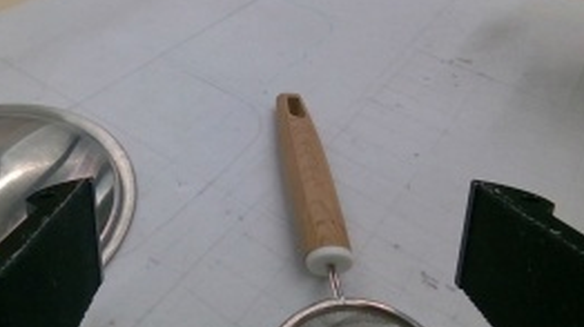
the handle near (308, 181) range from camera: 22.7 centimetres
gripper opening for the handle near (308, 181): 2.2 centimetres
